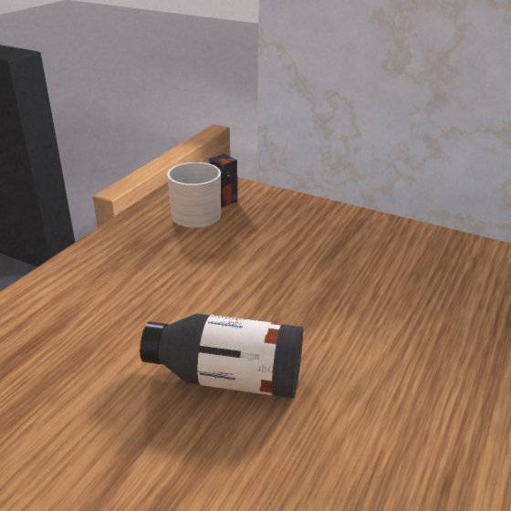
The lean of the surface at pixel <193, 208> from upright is 1 degree.
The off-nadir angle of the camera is 57 degrees.
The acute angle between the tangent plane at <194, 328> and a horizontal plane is 13 degrees.
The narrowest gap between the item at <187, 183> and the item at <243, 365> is 8 inches.
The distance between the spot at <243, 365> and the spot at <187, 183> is 10 inches.
